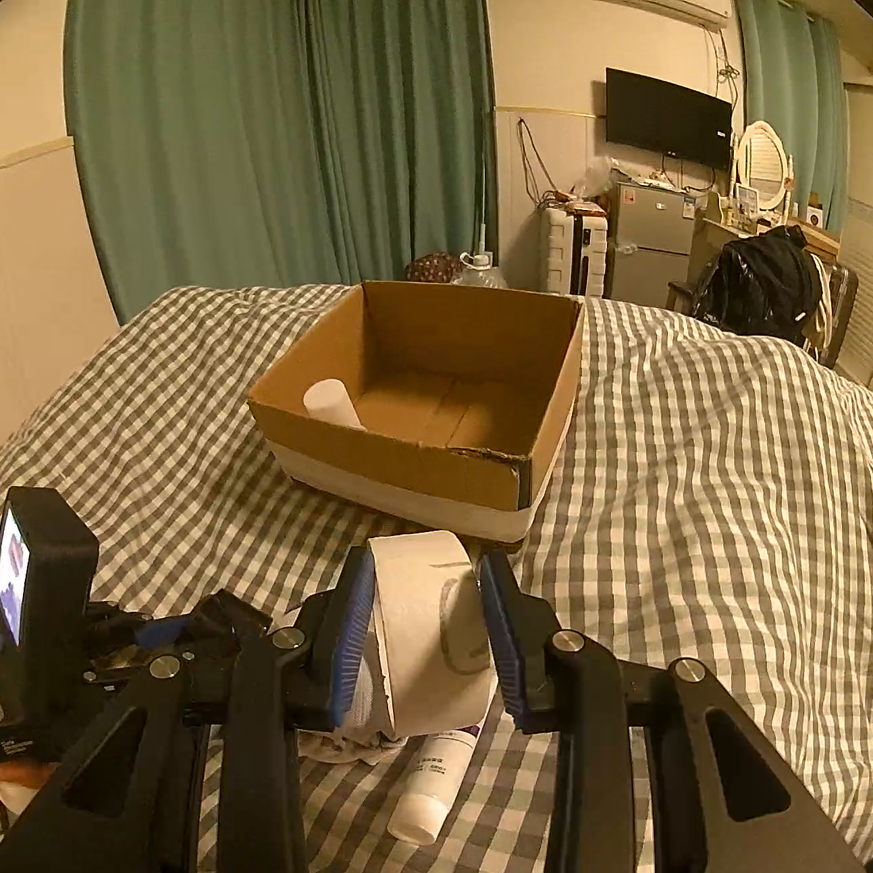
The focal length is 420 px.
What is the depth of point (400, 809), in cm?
11.9
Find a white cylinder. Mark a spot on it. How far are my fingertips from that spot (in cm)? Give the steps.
Where the fingertips would meet: pixel (431, 568), depth ≈ 12.9 cm
White cylinder: pixel (334, 404), depth ≈ 28.9 cm
Forward = object depth - fingertip depth = 28.9 - 12.9 = 16.0 cm
Right of the fingertips ≈ -6.7 cm
Down from the fingertips ≈ -7.1 cm
Distance = sqrt(forward^2 + right^2 + down^2) = sqrt(16.0^2 + (-6.7)^2 + (-7.1)^2) = 18.7 cm
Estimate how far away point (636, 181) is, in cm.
142.6
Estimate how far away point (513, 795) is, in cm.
12.3
